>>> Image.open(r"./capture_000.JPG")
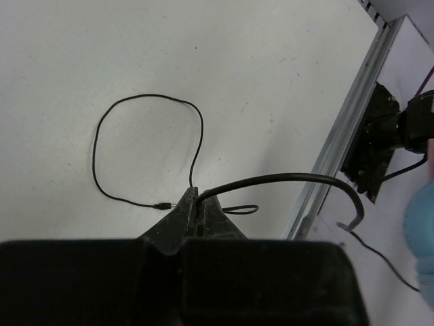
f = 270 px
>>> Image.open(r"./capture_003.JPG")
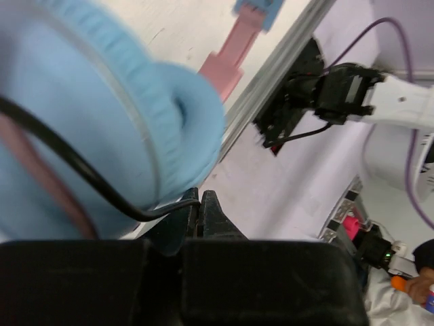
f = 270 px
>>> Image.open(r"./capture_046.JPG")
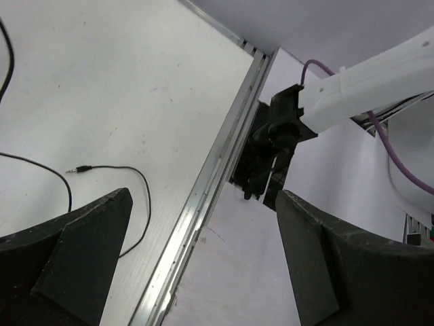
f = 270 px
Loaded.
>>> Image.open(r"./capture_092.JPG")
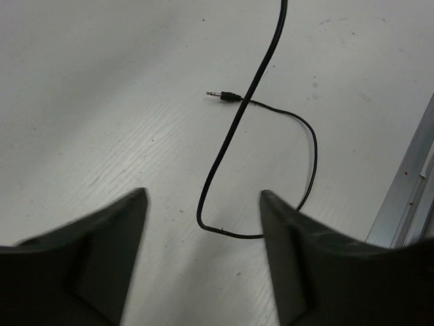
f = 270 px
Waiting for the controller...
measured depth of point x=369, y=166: 9.5 inches.
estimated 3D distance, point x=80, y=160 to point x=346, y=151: 9.5 inches.
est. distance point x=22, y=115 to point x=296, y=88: 10.7 inches.
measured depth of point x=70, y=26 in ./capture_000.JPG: 11.6 inches.
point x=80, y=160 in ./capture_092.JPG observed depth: 9.2 inches.
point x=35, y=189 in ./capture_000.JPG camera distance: 10.7 inches.
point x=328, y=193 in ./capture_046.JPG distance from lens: 23.1 inches.
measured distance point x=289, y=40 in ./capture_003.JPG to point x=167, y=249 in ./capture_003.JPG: 19.0 inches.
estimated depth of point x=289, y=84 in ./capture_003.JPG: 18.7 inches.
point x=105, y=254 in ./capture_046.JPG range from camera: 4.6 inches.
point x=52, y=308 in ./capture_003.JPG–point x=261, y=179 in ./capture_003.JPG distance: 20.1 inches.
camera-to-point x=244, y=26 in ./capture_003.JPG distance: 7.0 inches.
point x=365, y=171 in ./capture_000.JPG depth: 19.0 inches.
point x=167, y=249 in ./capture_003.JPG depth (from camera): 2.7 inches.
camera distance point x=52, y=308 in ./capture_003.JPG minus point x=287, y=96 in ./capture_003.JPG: -17.9 inches.
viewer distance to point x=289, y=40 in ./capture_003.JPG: 18.1 inches.
